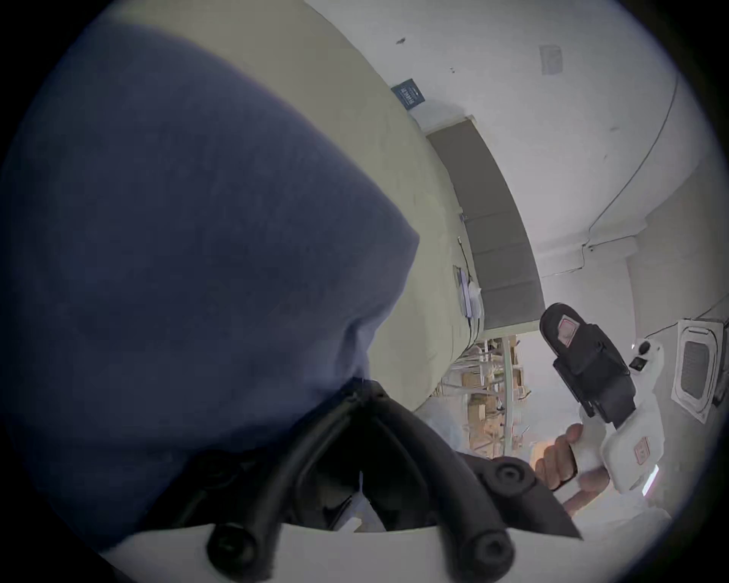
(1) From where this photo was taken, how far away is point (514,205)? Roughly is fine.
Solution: 76 centimeters
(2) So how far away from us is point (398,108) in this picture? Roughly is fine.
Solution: 54 centimeters
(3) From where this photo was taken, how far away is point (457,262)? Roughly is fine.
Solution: 62 centimeters
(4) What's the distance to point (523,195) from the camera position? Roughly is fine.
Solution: 171 centimeters
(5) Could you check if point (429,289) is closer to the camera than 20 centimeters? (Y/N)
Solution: N
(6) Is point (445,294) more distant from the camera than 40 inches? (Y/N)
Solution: N
